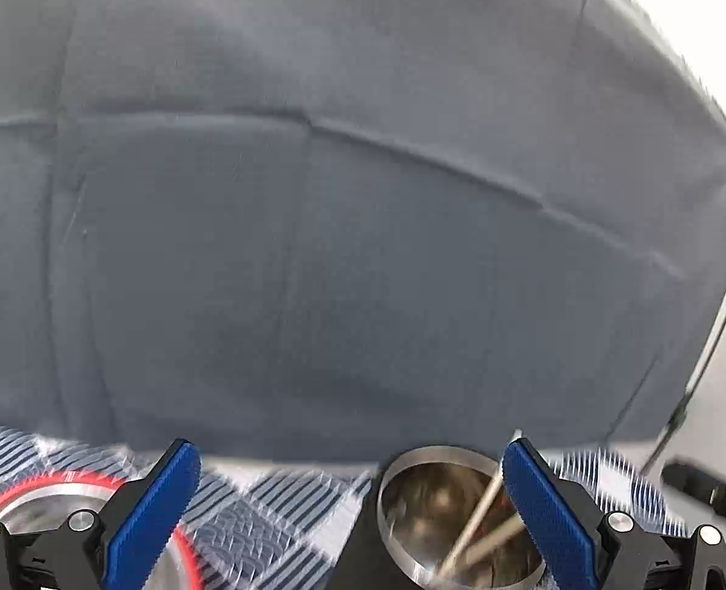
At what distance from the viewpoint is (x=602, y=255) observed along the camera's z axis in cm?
35.3

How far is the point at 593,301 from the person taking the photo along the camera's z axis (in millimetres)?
374

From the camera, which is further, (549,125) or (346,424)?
(346,424)

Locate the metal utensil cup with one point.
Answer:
(434, 562)

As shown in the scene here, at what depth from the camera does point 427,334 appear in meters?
0.34

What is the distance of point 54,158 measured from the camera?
201mm

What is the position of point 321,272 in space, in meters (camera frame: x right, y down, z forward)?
(-0.032, -0.017, 0.290)

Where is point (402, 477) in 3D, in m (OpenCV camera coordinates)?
(0.022, 0.098, 0.186)

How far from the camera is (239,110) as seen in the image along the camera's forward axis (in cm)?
23.0

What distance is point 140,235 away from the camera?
0.799 ft

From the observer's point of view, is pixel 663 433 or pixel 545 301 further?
pixel 663 433

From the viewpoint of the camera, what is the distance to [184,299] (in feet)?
0.89

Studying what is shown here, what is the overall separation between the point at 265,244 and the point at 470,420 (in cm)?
29.2

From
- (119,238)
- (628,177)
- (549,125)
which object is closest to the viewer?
(119,238)

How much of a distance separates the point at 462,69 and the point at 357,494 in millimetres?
403

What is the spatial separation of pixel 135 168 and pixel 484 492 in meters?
0.32

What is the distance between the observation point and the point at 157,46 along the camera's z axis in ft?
0.64

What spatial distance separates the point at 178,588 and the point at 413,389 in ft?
0.89
